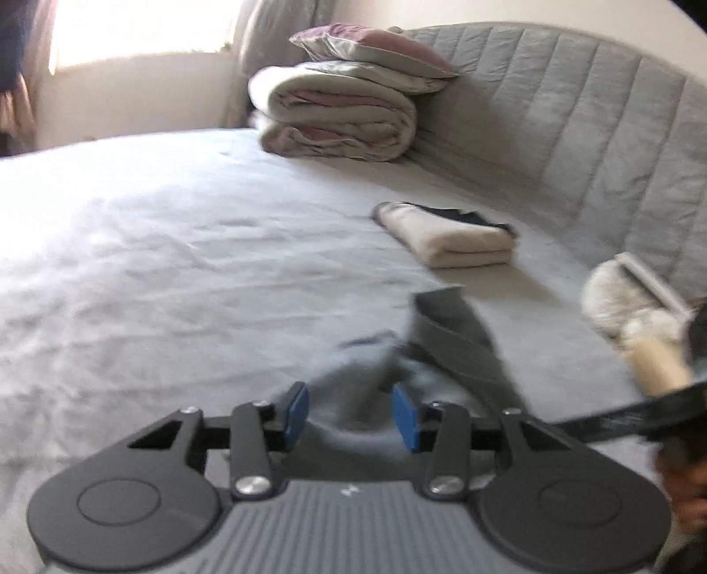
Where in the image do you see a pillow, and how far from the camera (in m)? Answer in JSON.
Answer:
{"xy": [379, 50], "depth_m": 0.752}

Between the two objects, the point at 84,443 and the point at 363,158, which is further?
the point at 363,158

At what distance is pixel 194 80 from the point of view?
1.629 m

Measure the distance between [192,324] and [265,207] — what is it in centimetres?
30.6

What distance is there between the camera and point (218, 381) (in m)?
0.229

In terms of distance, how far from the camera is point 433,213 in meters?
0.530

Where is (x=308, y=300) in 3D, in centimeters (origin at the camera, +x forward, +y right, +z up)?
(33.9, -4.1, 1.1)

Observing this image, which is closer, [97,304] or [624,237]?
[97,304]

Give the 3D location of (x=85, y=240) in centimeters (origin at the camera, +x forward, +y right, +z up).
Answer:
(35.1, -37.5, 10.1)

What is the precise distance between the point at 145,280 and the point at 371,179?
60.9 centimetres

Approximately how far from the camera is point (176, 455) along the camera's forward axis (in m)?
0.064

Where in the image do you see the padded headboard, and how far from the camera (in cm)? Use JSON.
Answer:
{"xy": [597, 122], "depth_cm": 53.5}

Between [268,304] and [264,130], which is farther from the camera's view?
[264,130]

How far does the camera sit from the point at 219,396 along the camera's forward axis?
21.8 centimetres

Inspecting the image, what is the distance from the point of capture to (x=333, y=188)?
25.79 inches

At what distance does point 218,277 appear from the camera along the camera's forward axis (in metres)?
0.337

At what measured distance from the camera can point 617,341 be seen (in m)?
0.379

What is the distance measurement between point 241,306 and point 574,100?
91.8 cm

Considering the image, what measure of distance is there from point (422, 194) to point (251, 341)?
23.53 inches

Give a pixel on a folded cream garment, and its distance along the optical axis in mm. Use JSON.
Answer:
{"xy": [445, 241], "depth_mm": 437}
